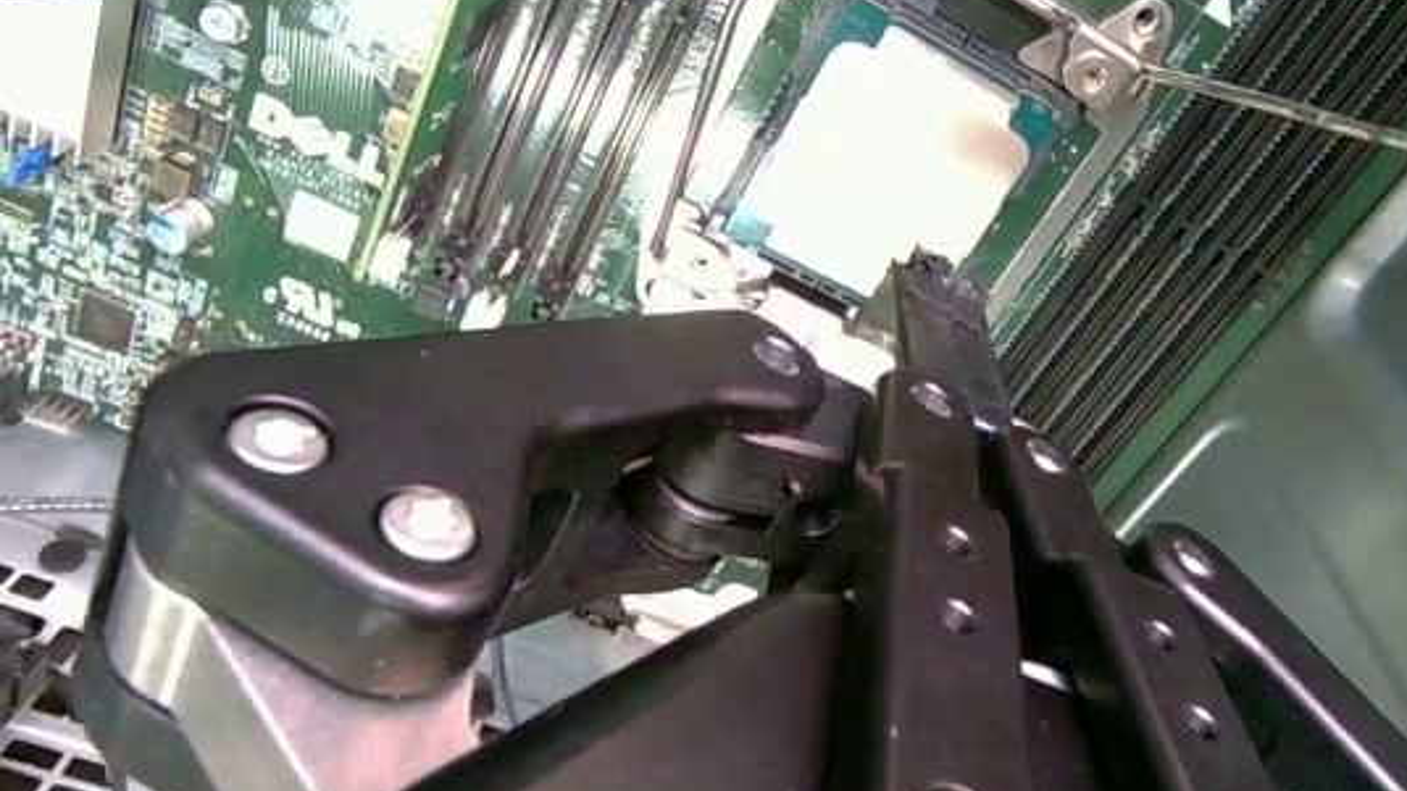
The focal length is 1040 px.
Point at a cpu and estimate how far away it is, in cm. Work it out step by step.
Location: (882, 164)
Edge pixels: (829, 280), (958, 60)
Size in pixels = sqrt((958 - 829)^2 + (280 - 60)^2) = 255 px
Actual size: about 4.9 cm
Depth = focal length * actual size / size in pixels = 1040 * 4.9 / 255 = 20.0 cm
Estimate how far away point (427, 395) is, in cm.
8.2
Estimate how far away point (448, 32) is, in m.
0.160
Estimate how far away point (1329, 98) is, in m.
0.195
